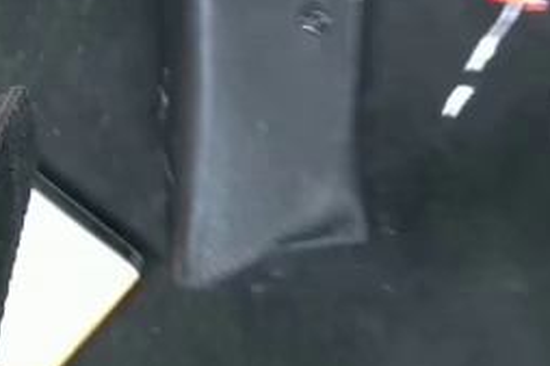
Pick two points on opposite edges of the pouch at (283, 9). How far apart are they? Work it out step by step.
Physical size ≈ 6.3 cm
Edges: (162, 13), (361, 8)
Size in the image = √((361 − 162)² + (13 − 8)²) = 199 px
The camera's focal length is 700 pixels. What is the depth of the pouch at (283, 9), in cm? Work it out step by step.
Distance from the camera = focal length × physical size / size in the image = 700 × 6.3 / 199 = 22.2 cm
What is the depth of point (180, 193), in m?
0.223
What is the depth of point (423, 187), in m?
0.255
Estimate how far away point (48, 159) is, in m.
0.254
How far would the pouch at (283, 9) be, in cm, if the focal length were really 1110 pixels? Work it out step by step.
Distance from the camera = focal length × physical size / size in the image = 1110 × 6.3 / 199 = 35.1 cm
